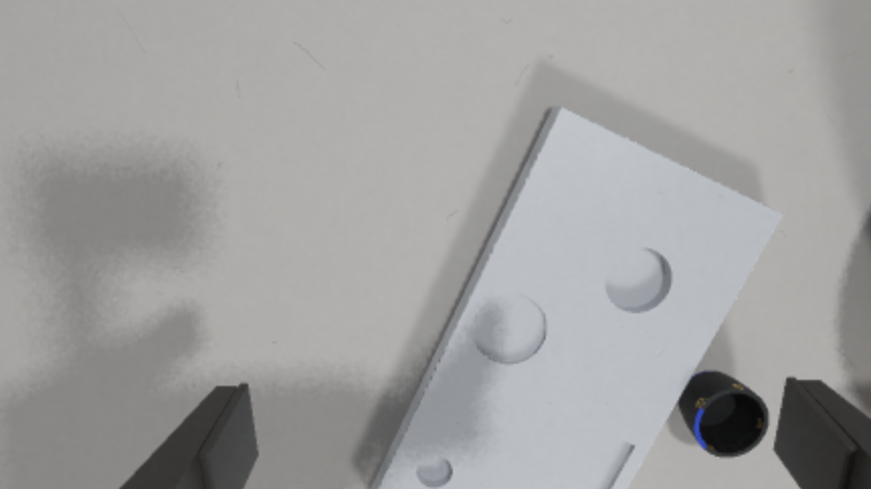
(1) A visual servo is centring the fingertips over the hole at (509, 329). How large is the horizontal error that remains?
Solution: 5 centimeters
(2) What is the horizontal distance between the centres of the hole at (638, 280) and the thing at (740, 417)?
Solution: 8 centimeters
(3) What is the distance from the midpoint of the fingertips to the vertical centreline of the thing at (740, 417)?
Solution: 15 centimeters
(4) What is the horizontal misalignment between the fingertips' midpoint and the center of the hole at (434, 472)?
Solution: 12 centimeters
